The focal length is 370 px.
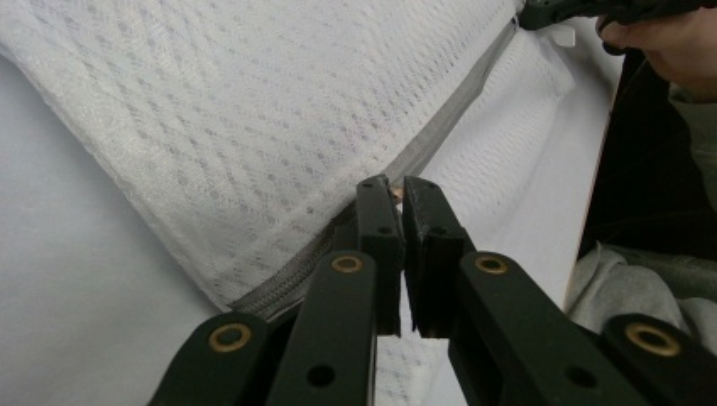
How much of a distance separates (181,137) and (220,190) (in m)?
0.02

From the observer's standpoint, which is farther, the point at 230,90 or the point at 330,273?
the point at 230,90

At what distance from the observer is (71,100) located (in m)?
0.09

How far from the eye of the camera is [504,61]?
0.23m

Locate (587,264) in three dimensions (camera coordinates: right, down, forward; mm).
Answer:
(229, 62, 361)

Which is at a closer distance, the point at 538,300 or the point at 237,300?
the point at 538,300

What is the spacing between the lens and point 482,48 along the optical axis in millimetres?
213

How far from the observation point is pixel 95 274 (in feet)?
0.28

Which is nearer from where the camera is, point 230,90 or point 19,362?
point 19,362

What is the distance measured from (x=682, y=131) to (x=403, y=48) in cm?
39.7

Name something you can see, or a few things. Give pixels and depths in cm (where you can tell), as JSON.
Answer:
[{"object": "zipper", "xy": [457, 119], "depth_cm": 18.5}, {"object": "mesh", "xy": [237, 127]}]

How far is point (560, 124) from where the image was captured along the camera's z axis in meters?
0.27

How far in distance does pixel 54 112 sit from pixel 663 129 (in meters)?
0.52

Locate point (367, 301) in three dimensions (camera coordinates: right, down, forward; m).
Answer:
(0.002, 0.017, 0.061)

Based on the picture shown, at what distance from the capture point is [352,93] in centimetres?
13.6

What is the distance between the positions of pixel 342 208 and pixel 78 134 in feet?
0.24

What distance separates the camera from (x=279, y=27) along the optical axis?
0.13 meters

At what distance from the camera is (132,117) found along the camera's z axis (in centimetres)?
8.5
